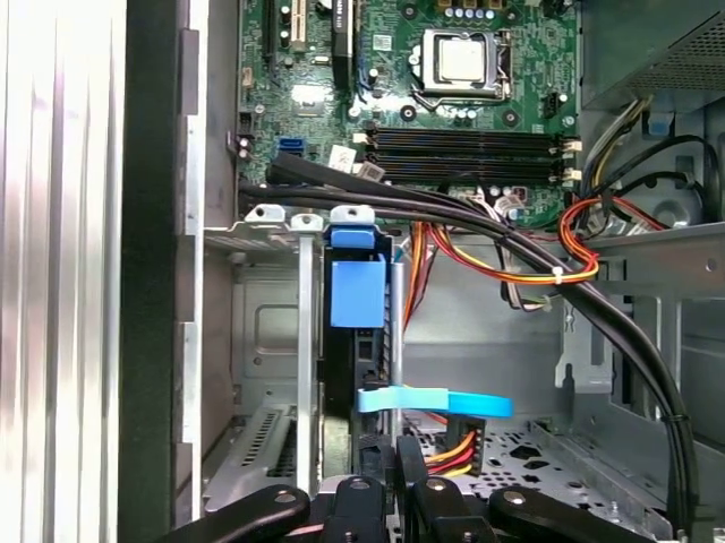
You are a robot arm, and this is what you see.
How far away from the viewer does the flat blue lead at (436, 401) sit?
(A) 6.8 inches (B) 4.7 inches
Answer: (A)
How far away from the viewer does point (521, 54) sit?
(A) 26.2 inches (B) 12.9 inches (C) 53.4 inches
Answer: (B)
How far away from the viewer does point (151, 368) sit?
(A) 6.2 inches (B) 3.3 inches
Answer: (A)
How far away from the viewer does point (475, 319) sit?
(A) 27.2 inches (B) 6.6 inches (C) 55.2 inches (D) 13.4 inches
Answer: (D)
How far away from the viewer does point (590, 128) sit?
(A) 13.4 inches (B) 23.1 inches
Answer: (A)
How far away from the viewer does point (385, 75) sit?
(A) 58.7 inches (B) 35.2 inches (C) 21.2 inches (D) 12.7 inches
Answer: (D)
